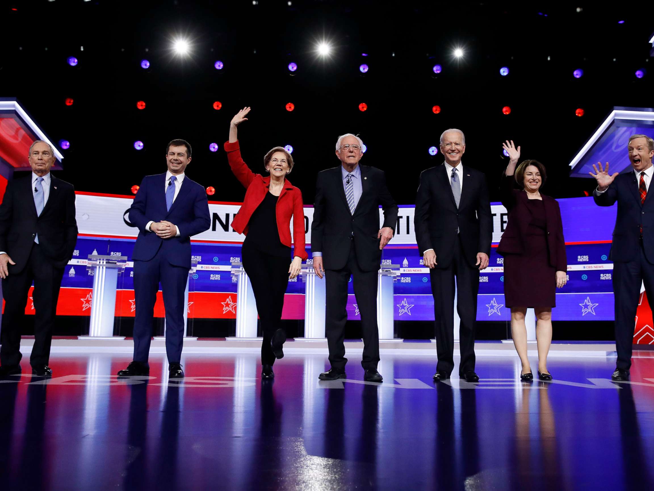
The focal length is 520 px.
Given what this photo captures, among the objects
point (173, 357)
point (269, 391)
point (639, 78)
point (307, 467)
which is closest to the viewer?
point (307, 467)

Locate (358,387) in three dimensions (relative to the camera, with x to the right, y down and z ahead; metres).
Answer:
(0.15, 0.70, 2.57)

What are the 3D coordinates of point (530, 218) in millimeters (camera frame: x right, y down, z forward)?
(1235, -163, 3163)

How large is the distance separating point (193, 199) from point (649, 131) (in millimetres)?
6041

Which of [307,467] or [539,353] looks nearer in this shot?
[307,467]

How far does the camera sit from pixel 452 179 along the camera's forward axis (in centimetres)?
315

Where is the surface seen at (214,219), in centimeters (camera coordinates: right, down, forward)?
(-183, -43, 855)

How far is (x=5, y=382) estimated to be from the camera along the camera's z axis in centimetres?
267

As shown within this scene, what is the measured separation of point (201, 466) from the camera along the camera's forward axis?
3.68ft

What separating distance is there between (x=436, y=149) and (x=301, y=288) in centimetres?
340

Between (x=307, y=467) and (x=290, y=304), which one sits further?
(x=290, y=304)

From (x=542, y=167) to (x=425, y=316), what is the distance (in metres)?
5.93

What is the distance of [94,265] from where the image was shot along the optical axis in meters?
6.52

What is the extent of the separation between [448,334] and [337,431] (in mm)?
1670

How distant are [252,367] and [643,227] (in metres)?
2.77

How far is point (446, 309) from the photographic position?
304 centimetres

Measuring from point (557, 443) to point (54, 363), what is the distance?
12.3 ft

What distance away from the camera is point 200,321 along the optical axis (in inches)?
334

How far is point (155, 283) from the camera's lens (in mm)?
3161

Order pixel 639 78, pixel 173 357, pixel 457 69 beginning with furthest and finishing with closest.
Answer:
pixel 457 69 > pixel 639 78 > pixel 173 357

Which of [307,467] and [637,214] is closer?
[307,467]

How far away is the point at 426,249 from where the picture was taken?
121 inches

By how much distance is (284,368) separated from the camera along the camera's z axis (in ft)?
12.2
